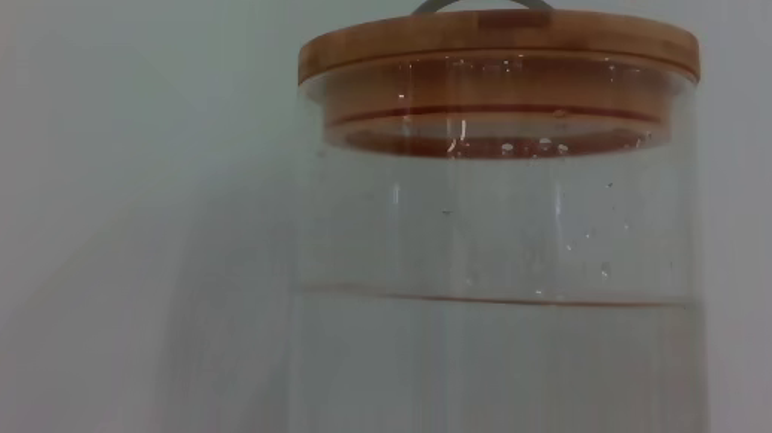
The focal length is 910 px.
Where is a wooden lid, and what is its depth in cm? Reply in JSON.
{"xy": [522, 31], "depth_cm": 27.7}
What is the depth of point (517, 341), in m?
0.35
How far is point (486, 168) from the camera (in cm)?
34.1
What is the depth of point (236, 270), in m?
0.43
